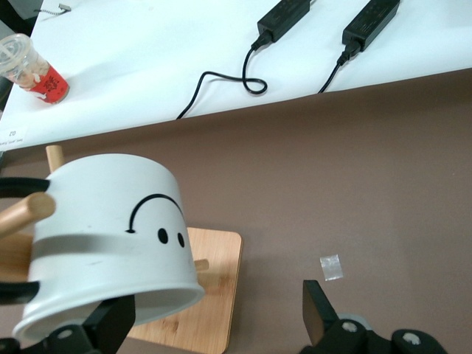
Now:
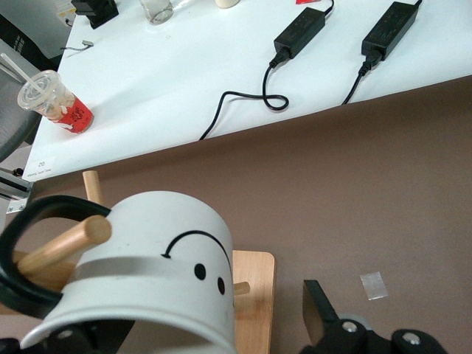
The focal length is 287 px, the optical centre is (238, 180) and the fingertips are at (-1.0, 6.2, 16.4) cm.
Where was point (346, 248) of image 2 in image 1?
[309, 231]
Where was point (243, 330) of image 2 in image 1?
[207, 304]
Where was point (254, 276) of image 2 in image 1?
[221, 254]
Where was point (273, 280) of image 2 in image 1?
[238, 259]
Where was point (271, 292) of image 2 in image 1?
[236, 270]
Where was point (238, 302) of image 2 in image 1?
[204, 277]
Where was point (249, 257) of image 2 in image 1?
[217, 236]
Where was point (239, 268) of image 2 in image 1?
[207, 246]
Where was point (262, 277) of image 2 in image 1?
[229, 255]
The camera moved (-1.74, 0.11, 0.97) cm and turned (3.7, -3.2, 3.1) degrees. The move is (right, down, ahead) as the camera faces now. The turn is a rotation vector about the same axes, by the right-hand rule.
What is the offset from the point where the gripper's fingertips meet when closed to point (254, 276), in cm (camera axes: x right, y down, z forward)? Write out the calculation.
Match in image 1: (221, 254)
Lens distortion: small
Corrected for the turn = (221, 254) rotated by (-3.7, 3.2, -3.1) degrees = (241, 274)
Parallax in x = 241 - 254 = -13 px
Pixels from centre = 241 - 238 = 3 px
Depth = (focal length · move right - pixels from centre · move ahead) / parallax = (287 · (-1.74) - 3 · 0.97) / (-13) = (-499.38 - 2.91) / (-13) = -502.29 / (-13) = 38.6 cm
Right of the camera ≈ 2.2 cm
Down from the camera ≈ 13.1 cm
Offset = (right, down, depth) - fingertips = (2.2, 13.1, 38.6) - (-1.0, 6.2, 16.4) = (3.2, 6.9, 22.2) cm
Would closing now pinch that exact spot? no
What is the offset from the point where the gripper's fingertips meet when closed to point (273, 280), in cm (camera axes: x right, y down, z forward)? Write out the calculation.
Match in image 1: (238, 259)
Lens distortion: small
Corrected for the turn = (238, 259) rotated by (-3.7, 3.2, -3.1) degrees = (259, 279)
Parallax in x = 259 - 273 = -14 px
Pixels from centre = 259 - 238 = 21 px
Depth = (focal length · move right - pixels from centre · move ahead) / parallax = (287 · (-1.74) - 21 · 0.97) / (-14) = (-499.38 - 20.37) / (-14) = -519.75 / (-14) = 37.1 cm
Right of the camera = (x - centre x) · depth / focal length = (273 - 238) · 37.1 / 287 = 4.5 cm
Down from the camera = (y - centre y) · depth / focal length = (280 - 180) · 37.1 / 287 = 12.9 cm
Offset = (right, down, depth) - fingertips = (4.5, 12.9, 37.1) - (-1.0, 6.2, 16.4) = (5.5, 6.7, 20.7) cm
Would closing now pinch that exact spot? no
